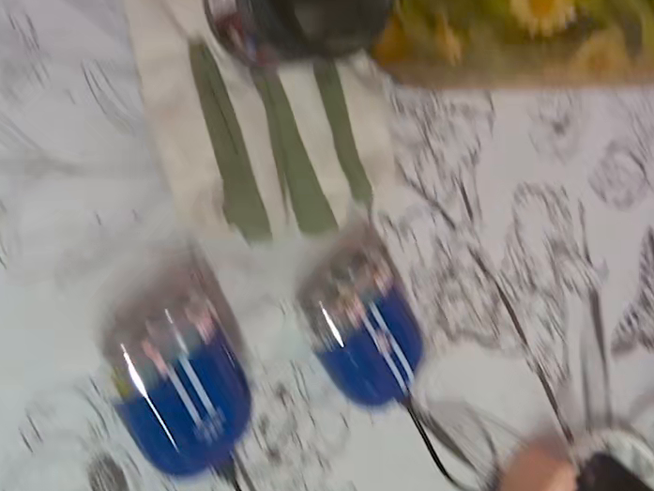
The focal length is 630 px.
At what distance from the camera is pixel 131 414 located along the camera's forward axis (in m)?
0.27

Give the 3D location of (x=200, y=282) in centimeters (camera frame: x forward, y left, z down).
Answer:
(31.2, 6.3, 1.5)

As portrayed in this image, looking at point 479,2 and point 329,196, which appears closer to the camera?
point 479,2

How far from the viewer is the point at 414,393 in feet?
1.30

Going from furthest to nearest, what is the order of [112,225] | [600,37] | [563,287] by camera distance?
[563,287]
[112,225]
[600,37]

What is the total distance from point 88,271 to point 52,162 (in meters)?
0.05

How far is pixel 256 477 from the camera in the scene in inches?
13.51

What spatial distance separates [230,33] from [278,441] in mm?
198

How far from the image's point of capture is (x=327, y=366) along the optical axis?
13.14 inches

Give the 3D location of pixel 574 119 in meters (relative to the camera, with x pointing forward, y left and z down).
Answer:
(0.460, -0.174, -0.087)

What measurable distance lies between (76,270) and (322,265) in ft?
0.43

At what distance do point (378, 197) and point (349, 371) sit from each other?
0.303 feet

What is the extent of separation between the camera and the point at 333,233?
353 millimetres

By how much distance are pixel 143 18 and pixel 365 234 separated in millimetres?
166

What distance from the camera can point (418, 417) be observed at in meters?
0.40

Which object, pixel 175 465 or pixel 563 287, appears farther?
pixel 563 287

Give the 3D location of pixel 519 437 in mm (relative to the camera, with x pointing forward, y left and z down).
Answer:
(453, -123, 112)

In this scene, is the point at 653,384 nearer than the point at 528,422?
No

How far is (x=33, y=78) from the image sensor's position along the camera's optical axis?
25.7 centimetres

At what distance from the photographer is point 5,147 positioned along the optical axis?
25.5 centimetres

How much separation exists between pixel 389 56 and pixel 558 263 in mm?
202

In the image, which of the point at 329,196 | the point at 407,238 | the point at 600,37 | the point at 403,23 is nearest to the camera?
the point at 600,37

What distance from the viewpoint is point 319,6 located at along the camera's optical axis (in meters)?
0.25
